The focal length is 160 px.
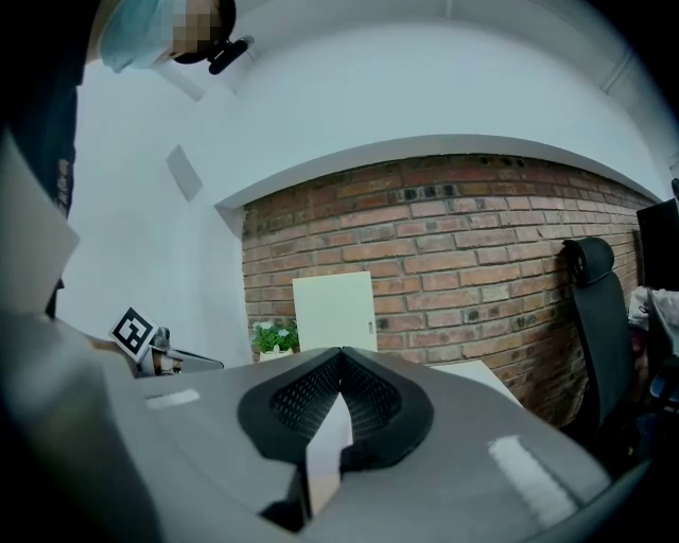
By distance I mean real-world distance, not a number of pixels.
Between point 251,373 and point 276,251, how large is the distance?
61.2 centimetres

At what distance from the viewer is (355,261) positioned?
0.524 meters

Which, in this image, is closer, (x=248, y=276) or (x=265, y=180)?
(x=265, y=180)

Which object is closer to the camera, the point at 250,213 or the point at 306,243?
the point at 306,243

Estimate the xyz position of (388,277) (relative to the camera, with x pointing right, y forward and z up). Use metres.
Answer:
(0.148, 0.489, -0.028)

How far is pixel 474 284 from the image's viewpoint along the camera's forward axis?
0.408 m

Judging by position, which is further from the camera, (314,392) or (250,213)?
(250,213)

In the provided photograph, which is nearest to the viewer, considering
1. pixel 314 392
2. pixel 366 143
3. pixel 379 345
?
pixel 314 392

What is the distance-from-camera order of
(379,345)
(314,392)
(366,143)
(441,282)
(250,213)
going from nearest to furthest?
1. (314,392)
2. (366,143)
3. (441,282)
4. (379,345)
5. (250,213)

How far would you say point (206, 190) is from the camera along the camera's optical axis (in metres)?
0.527

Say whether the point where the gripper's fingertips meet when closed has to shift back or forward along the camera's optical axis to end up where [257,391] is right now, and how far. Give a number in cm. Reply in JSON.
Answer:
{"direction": "back", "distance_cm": 6.1}

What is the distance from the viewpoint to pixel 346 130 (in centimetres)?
39.2

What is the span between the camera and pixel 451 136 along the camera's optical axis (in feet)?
1.052

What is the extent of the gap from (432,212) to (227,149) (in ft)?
2.788

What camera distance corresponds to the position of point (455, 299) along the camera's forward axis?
0.424m

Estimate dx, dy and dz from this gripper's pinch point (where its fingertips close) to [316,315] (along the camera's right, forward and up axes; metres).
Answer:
(-0.067, 0.360, -0.089)

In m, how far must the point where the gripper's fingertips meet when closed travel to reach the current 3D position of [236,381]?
0.068

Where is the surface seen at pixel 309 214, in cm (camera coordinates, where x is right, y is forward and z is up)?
(-12.2, 58.3, 20.3)

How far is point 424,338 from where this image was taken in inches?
17.40

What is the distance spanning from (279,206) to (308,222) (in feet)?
0.547

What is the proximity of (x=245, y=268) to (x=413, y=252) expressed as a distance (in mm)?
686

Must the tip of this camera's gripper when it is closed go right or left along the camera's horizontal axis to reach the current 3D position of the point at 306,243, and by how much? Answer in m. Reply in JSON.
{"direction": "left", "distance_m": 0.124}

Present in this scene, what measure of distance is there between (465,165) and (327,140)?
477 millimetres

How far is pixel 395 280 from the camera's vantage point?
0.482 meters

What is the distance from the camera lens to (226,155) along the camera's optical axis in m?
0.507

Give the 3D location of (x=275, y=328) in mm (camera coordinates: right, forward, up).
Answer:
(-235, 527, -214)

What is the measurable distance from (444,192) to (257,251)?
2.470 ft
